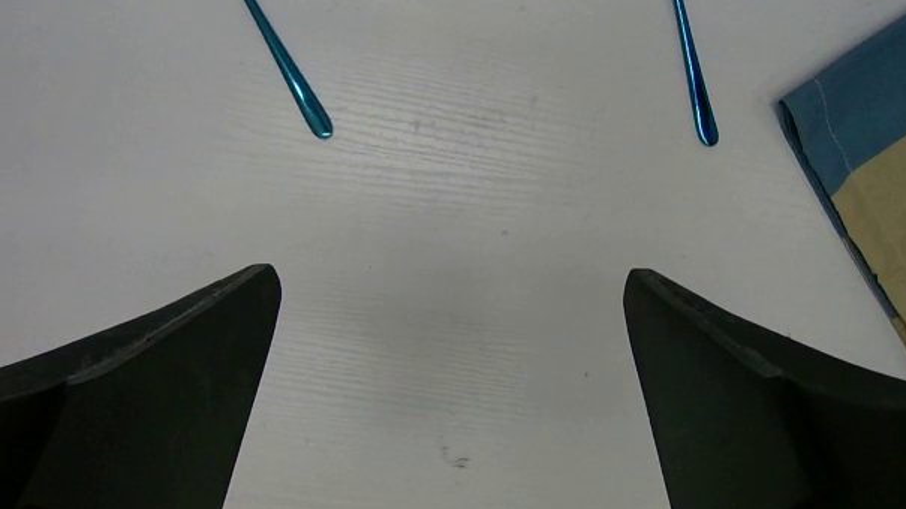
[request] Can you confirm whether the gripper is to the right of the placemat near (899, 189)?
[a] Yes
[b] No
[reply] b
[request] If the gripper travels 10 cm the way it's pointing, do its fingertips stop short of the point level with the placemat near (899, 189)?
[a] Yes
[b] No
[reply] a
